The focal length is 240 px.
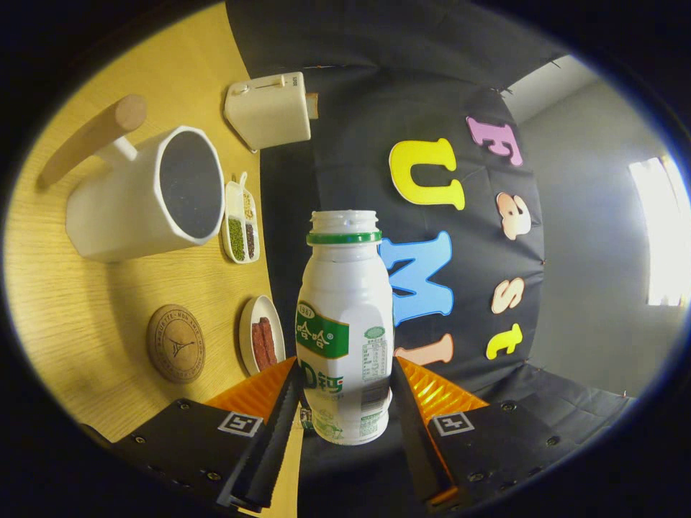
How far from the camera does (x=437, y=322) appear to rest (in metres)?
0.857

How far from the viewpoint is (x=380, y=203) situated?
825 mm

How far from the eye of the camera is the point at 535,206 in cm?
90.8

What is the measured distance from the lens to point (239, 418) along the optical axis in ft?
0.206

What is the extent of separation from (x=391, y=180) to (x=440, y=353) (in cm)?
82.4

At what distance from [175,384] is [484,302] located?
105.1 cm

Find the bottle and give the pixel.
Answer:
(344,331)

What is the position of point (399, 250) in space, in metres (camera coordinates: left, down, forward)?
(-0.195, -0.038, 0.832)

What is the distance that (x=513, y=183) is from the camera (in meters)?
0.892

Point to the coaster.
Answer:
(175,344)

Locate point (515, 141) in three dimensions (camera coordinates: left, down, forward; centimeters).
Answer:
(-94.3, -77.6, 90.2)

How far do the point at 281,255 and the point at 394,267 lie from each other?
403mm

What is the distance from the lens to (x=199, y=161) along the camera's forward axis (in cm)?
12.9

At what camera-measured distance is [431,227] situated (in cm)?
84.3

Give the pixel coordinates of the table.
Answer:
(98, 309)

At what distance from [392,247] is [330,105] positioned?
0.737 metres

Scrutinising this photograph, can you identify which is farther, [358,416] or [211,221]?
[211,221]

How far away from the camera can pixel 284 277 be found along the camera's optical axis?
31.40 inches

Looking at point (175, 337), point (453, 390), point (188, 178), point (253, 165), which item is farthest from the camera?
point (253, 165)

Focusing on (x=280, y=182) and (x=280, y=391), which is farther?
(x=280, y=182)

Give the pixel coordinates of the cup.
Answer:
[146,194]
